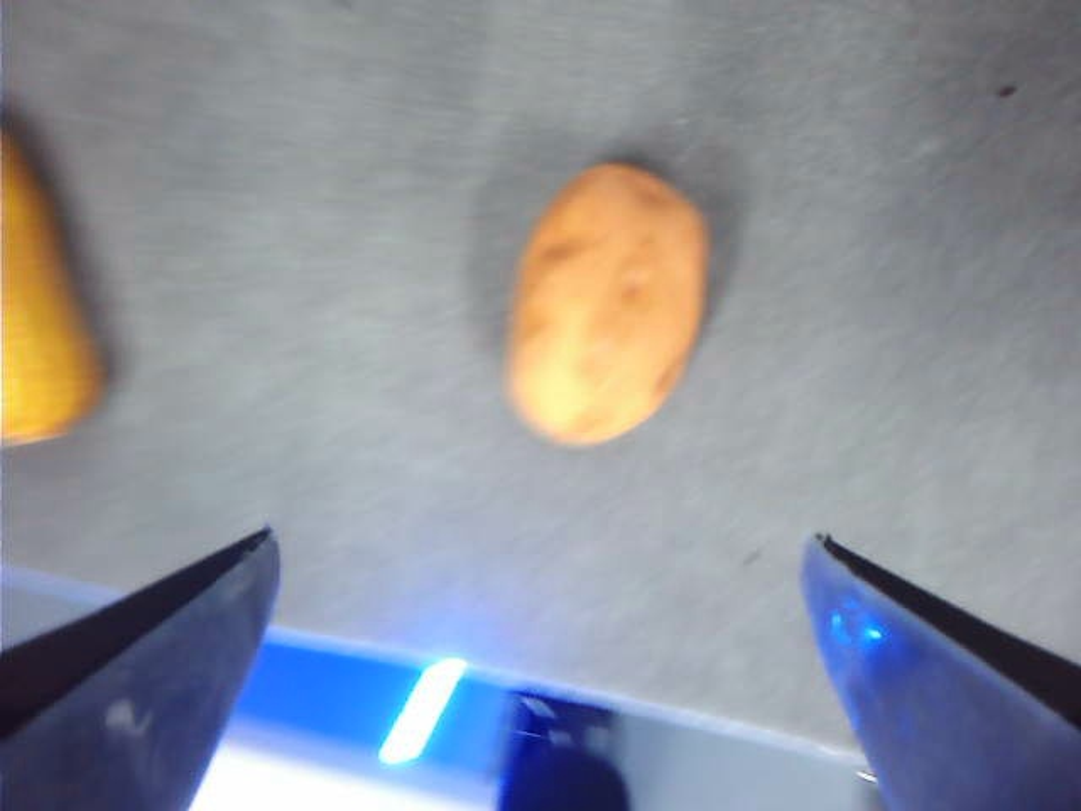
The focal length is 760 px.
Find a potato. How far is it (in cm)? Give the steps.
Pixel: (607, 301)
Edge pixels: (591, 444), (626, 164)
Apparent size = √((626 − 591)² + (444 − 164)²) = 282 px
Physical size ≈ 9.7 cm
Distance = focal length × physical size ÷ apparent size = 760 × 9.7 ÷ 282 = 26.1 cm
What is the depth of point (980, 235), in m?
0.281
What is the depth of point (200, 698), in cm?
6.2
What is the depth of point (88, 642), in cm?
6.8
